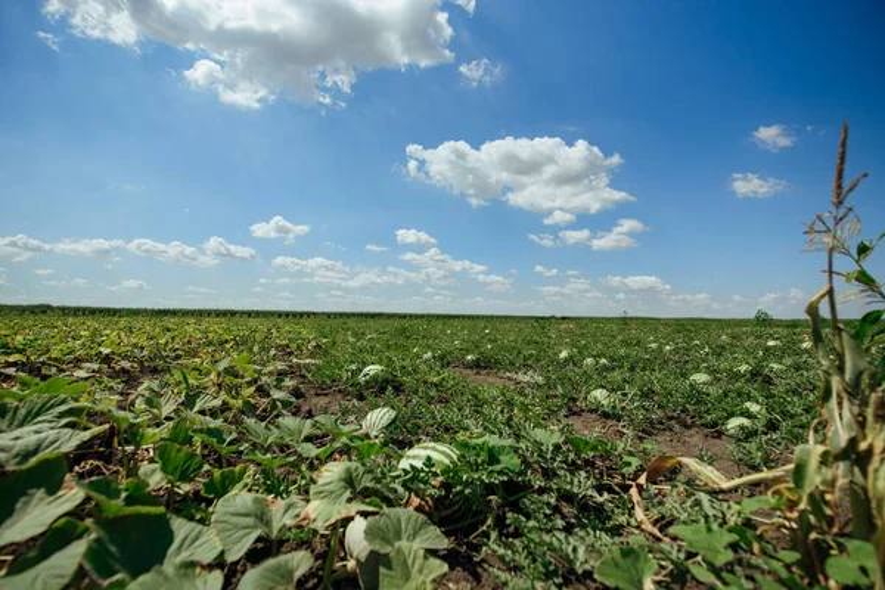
Prompt: Quick one: depth of the broad green leaf at [129, 545]?
a: 2.32 m
b: 1.32 m
c: 0.75 m
d: 0.43 m
Response: b

Prompt: depth of the striped watermelon at [429, 452]
a: 3.47 m
b: 2.04 m
c: 1.20 m
d: 0.71 m
Response: b

Prompt: I want to know how far the striped watermelon at [429, 452] is from the broad green leaf at [129, 545].
a: 1.08 m
b: 1.56 m
Response: a

Prompt: Along the viewing direction, how far away is the surface at [844, 375]?
a: 0.79 m
b: 2.29 m
c: 0.47 m
d: 1.35 m
Response: d

Prompt: Is the surface at [854, 360] in excess of 2 m from the lens?
a: Yes
b: No
Response: b

Prompt: Say how far the surface at [844, 375] is from the surface at [854, 360].
a: 0.05 m
b: 0.09 m
Response: a

Prompt: Given 3 m, is the surface at [410, 494] nearer the camera than that?
a: Yes
b: No
Response: a

